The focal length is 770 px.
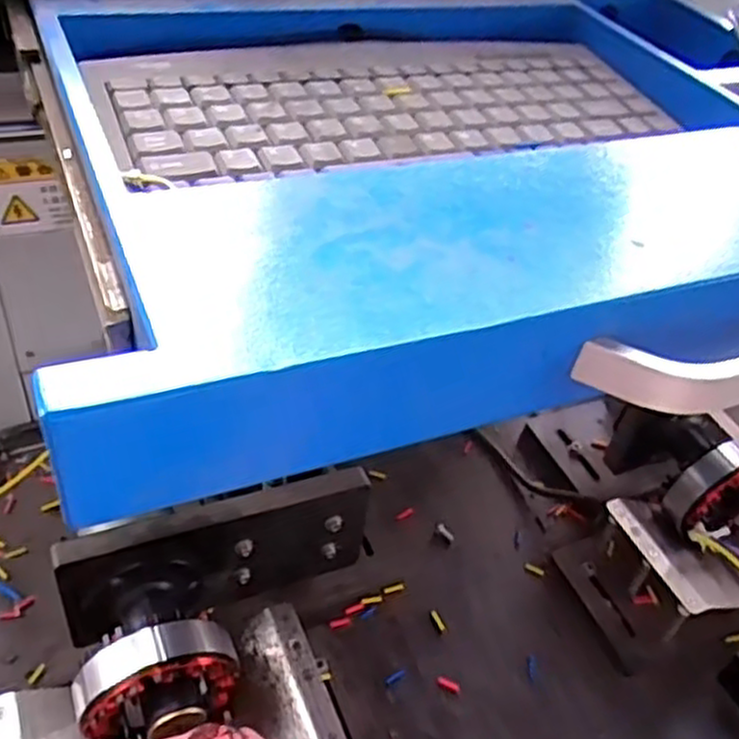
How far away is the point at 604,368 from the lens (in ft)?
0.86

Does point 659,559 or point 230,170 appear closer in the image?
point 230,170

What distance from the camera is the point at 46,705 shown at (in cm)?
43.1

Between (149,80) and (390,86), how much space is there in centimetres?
11.9

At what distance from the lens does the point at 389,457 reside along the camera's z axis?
67.2 centimetres

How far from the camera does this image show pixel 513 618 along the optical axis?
572 millimetres

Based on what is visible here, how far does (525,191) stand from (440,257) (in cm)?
6.4

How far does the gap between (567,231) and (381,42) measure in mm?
206

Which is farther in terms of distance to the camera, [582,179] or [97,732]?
[97,732]

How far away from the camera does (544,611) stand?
57.6 centimetres

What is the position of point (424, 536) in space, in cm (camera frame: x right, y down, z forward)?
(4.4, 13.4, 61.5)

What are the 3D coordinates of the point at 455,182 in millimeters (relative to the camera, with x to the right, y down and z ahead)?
(33, -72, 294)

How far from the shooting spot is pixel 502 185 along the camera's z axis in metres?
0.30

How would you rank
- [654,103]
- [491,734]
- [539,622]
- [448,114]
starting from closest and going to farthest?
[448,114]
[654,103]
[491,734]
[539,622]

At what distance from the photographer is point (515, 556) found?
2.005ft

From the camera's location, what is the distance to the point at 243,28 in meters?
0.41

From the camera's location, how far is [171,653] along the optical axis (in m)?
0.41

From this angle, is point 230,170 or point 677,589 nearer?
point 230,170

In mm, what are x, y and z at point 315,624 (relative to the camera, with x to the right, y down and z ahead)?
(-39, 182, 548)

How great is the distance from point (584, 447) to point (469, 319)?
17.63 inches

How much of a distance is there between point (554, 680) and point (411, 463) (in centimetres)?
21.3

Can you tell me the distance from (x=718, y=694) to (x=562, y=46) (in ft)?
1.49

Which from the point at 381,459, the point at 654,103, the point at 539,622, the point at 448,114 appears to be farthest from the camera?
the point at 381,459
